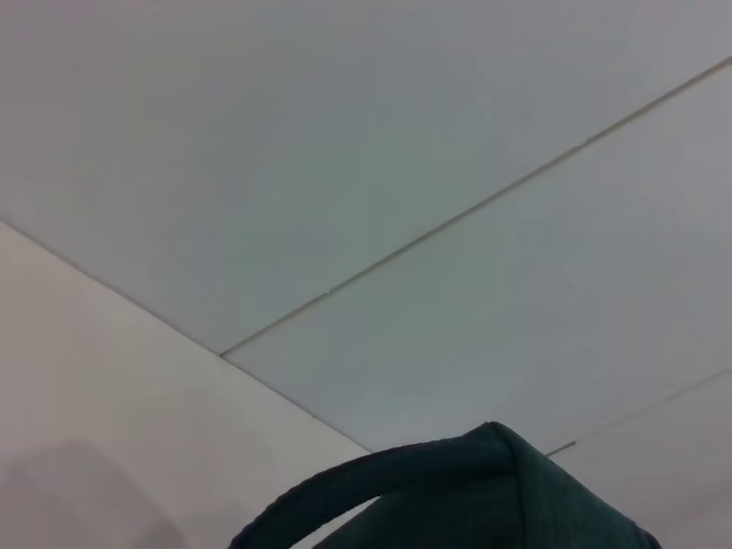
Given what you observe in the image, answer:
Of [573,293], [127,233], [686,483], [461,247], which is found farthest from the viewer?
[686,483]

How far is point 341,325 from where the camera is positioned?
0.46 metres

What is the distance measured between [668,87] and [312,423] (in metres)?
0.33

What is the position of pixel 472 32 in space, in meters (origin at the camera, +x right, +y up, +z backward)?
(0.052, 0.113, -0.322)

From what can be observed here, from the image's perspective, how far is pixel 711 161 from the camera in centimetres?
42.6

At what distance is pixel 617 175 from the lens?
0.41m

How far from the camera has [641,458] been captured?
76.5cm

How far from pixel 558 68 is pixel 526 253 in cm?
13.5

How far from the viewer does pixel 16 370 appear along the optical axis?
30.0 centimetres

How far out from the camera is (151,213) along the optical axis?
0.35 m

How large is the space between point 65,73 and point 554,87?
9.06 inches

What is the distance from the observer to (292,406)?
51.2 cm

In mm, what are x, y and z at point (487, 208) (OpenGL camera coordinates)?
(76, 41, -409)

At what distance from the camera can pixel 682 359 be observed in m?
0.61

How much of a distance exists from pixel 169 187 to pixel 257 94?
0.07m

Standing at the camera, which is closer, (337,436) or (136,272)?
(136,272)

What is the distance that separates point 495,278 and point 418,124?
0.15m

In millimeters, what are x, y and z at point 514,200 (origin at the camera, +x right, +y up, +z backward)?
(91, 46, -409)

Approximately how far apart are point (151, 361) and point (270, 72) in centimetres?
17.4

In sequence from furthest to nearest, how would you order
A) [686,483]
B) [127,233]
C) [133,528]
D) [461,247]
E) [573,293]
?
[686,483], [573,293], [461,247], [127,233], [133,528]

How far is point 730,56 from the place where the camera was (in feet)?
1.20

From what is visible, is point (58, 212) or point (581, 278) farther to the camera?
point (581, 278)

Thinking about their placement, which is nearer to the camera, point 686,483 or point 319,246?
point 319,246
